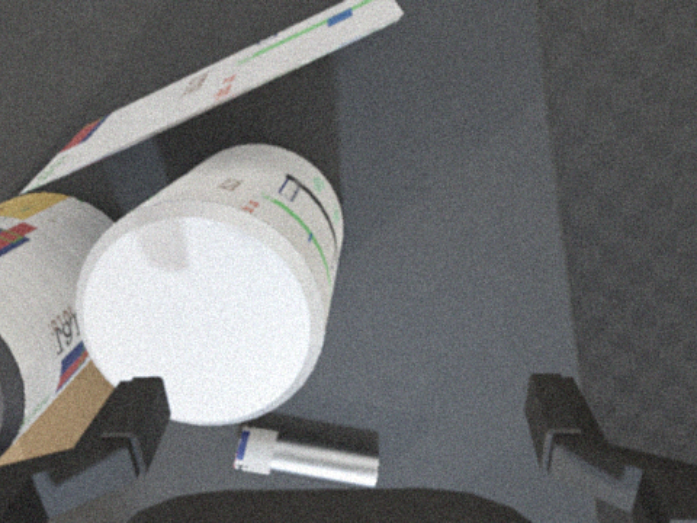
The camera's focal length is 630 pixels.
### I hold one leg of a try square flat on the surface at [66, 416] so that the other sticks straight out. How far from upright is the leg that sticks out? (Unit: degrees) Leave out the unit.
90

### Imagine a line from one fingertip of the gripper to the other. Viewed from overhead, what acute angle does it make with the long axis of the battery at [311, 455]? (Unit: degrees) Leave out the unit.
13

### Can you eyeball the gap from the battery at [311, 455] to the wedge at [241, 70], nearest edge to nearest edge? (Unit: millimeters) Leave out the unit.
144

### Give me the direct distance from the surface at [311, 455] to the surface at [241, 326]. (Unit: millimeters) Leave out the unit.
147

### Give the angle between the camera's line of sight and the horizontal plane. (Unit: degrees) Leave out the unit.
71

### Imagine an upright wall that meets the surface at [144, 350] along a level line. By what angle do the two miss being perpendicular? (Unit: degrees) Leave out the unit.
0

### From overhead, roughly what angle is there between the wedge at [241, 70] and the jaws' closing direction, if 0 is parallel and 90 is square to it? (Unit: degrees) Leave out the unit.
24

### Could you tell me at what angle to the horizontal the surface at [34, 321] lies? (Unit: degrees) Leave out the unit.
90

